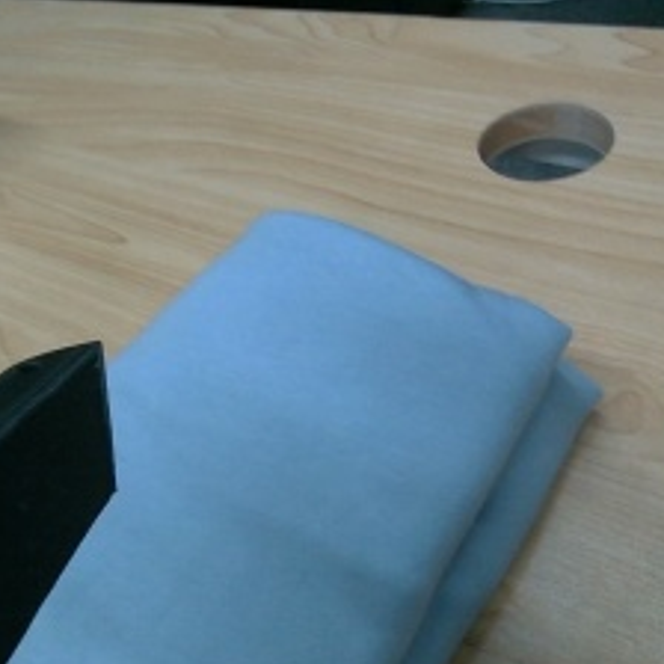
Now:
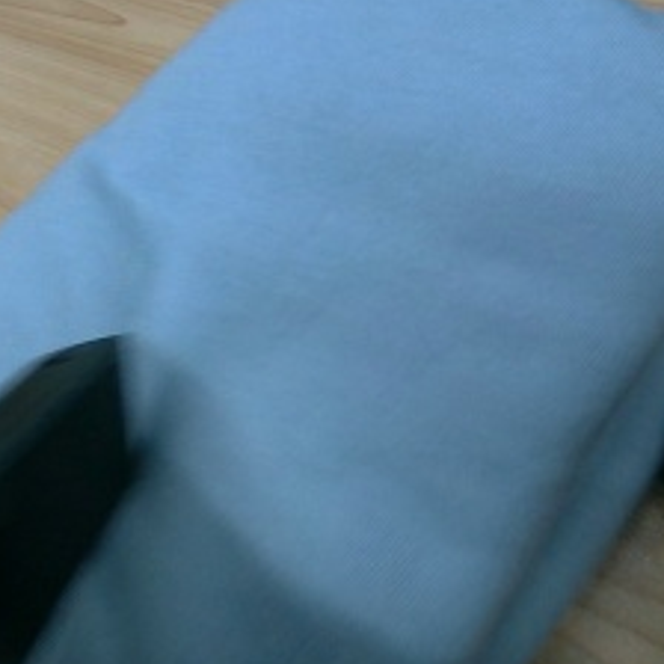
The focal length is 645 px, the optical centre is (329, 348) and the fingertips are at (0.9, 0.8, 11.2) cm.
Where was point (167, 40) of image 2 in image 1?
[160, 257]
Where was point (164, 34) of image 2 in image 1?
[158, 252]
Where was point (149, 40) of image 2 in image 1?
[146, 256]
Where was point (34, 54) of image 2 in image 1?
[55, 267]
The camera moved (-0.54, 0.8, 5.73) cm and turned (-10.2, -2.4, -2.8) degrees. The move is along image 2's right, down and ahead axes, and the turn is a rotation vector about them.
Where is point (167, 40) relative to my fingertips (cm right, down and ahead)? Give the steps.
Match in image 1: (160, 257)
Lens distortion: small
Without the rotation = (160, 257) rotated by (10.2, 2.4, 2.8) degrees = (190, 129)
Disparity in y = 129 − 40 = 89 px
Pixels from centre = 129 − 348 = -219 px
Depth = (focal length × move down − pixels from centre × move ahead) ÷ disparity = (645 × 0.8 − (-219) × 5.73) ÷ 89 = (516 − (-1254.87)) ÷ 89 = 1770.87 ÷ 89 = 19.9 cm
Right of the camera = (x − centre x) × depth ÷ focal length = (167 − 329) × 19.9 ÷ 645 = -5.0 cm
Down from the camera = (y − centre y) × depth ÷ focal length = (40 − 348) × 19.9 ÷ 645 = -9.5 cm
From the fingertips = (right, down, depth) − fingertips = (-5.0, -9.5, 19.9) − (0.9, 0.8, 11.2) = (-5.9, -10.3, 8.7) cm
Between the fingers? no
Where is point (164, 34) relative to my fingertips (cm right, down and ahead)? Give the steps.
Match in image 1: (158, 252)
Lens distortion: small
Without the rotation = (158, 252) rotated by (10.2, 2.4, 2.8) degrees = (188, 124)
Disparity in y = 124 − 34 = 90 px
Pixels from centre = 124 − 348 = -224 px
Depth = (focal length × move down − pixels from centre × move ahead) ÷ disparity = (645 × 0.8 − (-224) × 5.73) ÷ 90 = (516 − (-1283.52)) ÷ 90 = 1799.52 ÷ 90 = 20.0 cm
Right of the camera = (x − centre x) × depth ÷ focal length = (164 − 329) × 20.0 ÷ 645 = -5.1 cm
Down from the camera = (y − centre y) × depth ÷ focal length = (34 − 348) × 20.0 ÷ 645 = -9.7 cm
From the fingertips = (right, down, depth) − fingertips = (-5.1, -9.7, 20.0) − (0.9, 0.8, 11.2) = (-6.0, -10.5, 8.8) cm
Between the fingers? no
